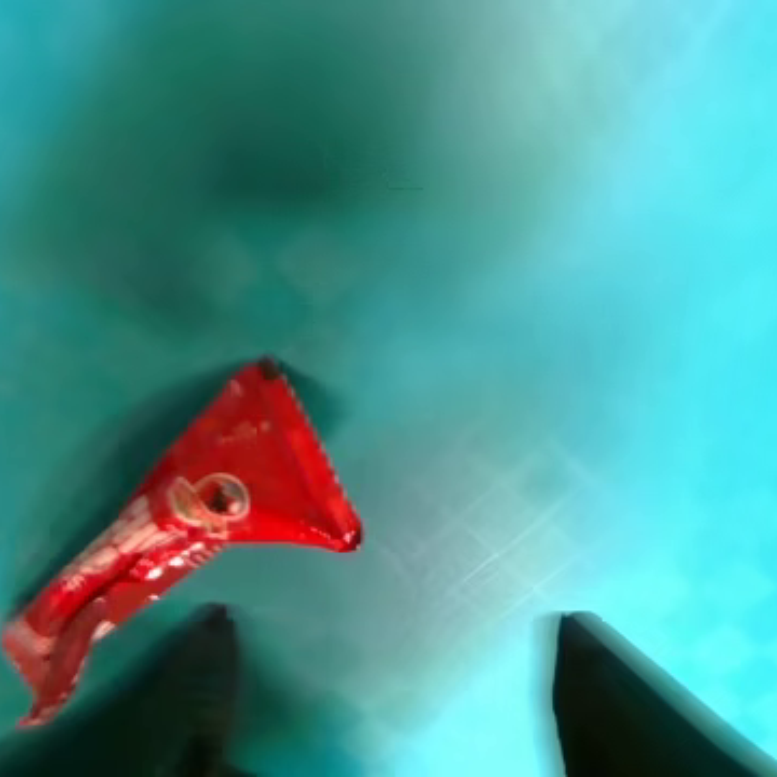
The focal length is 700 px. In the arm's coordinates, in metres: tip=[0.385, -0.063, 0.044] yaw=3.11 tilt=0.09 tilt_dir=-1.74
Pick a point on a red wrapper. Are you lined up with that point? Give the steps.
Red wrapper: at (238, 486)
Where the gripper would land: (390, 473)
Error right in the picture ≈ -0.026 m
Error up in the picture ≈ 0.006 m
Picture right, in the arm's axes = (cos(yaw), sin(yaw)) = (cos(3.11), sin(3.11)) = (-1.000, 0.032)
Picture up, in the arm's axes = (-sin(yaw), cos(yaw)) = (-0.032, -1.000)
Move = error right · picture right + error up · picture up = -0.026 · (-1.000, 0.032) + 0.006 · (-0.032, -1.000) = (0.026, -0.007) m
New position = tip + move = (0.385, -0.063) + (0.026, -0.007) = (0.411, -0.070) m
Distance to move = √(0.026² + (-0.007)²) = 0.027 m
Lined up (within 0.02 m)? 0.027 ≥ 0.02, so no
